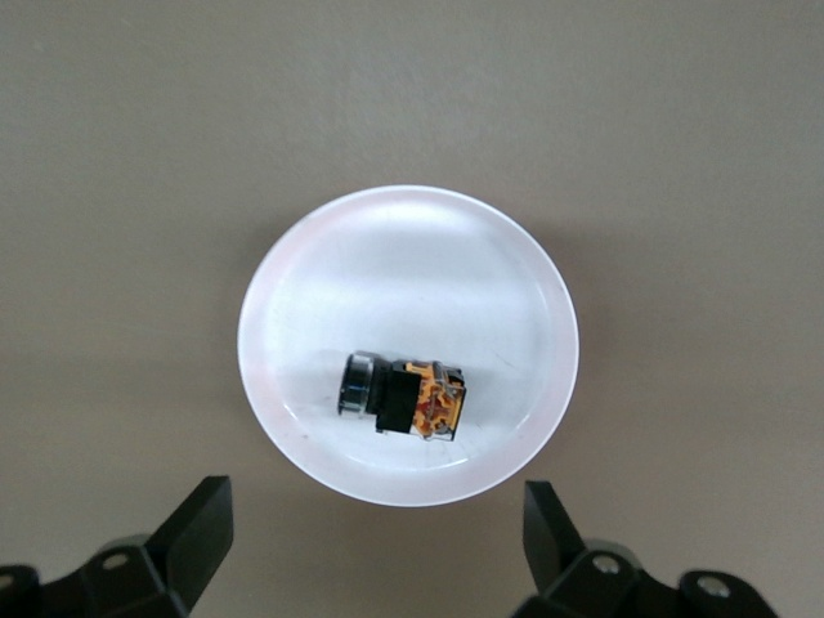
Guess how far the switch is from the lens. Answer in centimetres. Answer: 26.7
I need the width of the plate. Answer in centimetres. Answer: 18.5
